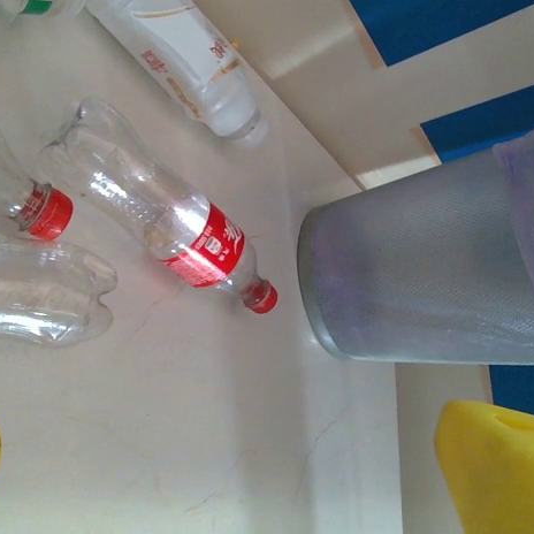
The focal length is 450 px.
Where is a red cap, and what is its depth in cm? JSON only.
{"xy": [53, 218], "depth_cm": 25.7}
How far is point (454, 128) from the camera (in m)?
0.65
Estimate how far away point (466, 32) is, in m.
0.51
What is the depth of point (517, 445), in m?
0.07
